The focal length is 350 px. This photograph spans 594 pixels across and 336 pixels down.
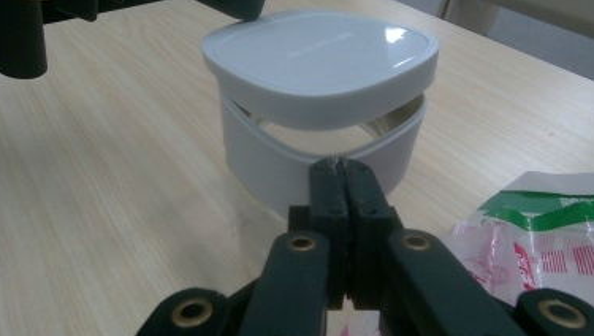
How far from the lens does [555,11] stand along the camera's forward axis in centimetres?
133.3

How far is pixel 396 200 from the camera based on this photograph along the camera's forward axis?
0.234 meters

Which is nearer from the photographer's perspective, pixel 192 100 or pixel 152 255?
pixel 152 255

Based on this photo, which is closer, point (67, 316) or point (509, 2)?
point (67, 316)

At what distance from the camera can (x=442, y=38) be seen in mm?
422

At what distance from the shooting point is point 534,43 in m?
1.901

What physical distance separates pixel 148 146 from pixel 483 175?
0.832 ft

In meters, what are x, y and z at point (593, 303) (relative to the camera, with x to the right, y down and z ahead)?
(0.116, 0.053, 0.132)

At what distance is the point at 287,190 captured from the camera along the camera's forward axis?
119 mm

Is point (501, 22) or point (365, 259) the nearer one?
point (365, 259)

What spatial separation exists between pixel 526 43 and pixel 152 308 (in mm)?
2367

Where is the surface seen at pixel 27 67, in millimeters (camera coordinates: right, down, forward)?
(-144, -54, 186)

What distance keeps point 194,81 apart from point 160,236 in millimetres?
172

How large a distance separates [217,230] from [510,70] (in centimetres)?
35.9

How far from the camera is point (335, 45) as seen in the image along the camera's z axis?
14.2 centimetres

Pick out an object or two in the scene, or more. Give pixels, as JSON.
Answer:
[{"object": "matt white band", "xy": [287, 171]}]

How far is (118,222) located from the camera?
0.213 metres

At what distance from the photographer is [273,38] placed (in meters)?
0.146
